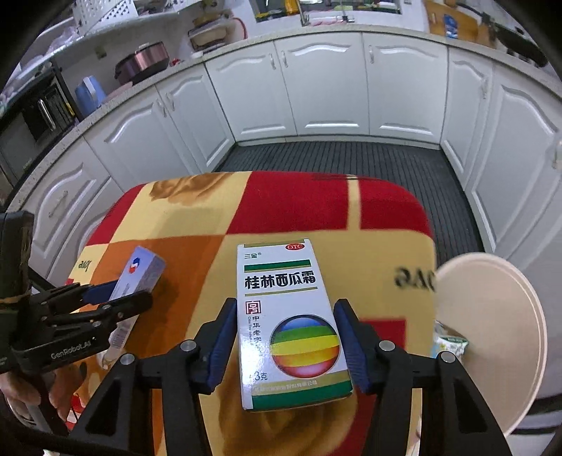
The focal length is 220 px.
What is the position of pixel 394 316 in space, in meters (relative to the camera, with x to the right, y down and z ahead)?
(0.085, 0.051, 0.143)

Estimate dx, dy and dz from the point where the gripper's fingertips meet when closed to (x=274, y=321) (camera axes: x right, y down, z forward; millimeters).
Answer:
(-5, -1, -25)

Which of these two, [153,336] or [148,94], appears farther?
[148,94]

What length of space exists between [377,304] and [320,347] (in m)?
0.08

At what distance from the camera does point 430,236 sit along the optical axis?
7.01 inches

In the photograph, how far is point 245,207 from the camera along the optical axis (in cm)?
24.7

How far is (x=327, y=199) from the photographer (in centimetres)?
22.4

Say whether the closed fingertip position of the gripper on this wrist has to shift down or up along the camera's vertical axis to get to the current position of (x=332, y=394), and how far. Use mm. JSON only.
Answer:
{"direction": "down", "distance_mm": 27}

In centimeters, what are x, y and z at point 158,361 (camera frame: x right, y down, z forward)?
(-4.9, 4.4, 6.7)

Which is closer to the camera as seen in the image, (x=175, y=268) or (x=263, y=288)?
(x=263, y=288)

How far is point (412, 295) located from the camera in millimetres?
147

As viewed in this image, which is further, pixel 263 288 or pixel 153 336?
pixel 153 336

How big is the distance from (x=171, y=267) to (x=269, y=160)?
116.1cm

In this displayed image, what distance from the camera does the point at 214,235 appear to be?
9.14 inches

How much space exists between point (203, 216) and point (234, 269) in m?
0.10

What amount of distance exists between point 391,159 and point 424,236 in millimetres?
1084

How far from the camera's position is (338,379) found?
3.23 inches

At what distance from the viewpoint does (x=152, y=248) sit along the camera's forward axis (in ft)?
0.81

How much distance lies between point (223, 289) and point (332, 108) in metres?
1.24

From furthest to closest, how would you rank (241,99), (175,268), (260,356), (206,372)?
(241,99), (175,268), (260,356), (206,372)

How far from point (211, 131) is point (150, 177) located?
557mm

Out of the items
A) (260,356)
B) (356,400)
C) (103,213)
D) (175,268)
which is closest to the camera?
(260,356)

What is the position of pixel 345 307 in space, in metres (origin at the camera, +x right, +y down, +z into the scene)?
(0.032, 0.029, 0.104)

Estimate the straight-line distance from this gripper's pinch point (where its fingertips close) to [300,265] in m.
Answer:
0.03

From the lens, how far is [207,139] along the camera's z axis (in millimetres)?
1122

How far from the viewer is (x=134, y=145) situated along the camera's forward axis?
0.67 metres

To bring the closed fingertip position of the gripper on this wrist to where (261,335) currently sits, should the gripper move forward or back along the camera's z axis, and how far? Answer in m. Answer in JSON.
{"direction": "back", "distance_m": 0.031}
